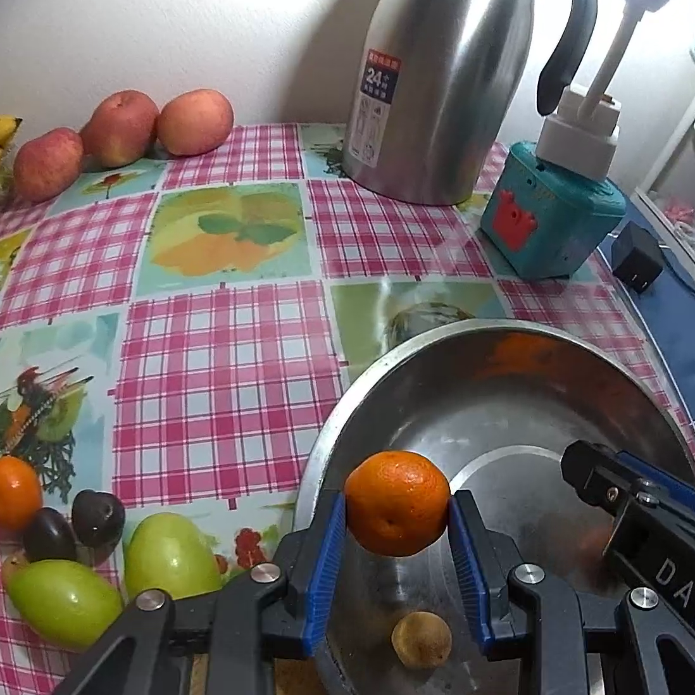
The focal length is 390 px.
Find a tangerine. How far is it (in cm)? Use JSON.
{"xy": [397, 493], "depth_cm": 11.1}
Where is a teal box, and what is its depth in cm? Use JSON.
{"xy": [549, 216], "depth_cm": 21.7}
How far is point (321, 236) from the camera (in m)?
0.240
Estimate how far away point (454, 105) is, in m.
0.215
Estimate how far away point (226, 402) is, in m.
0.176
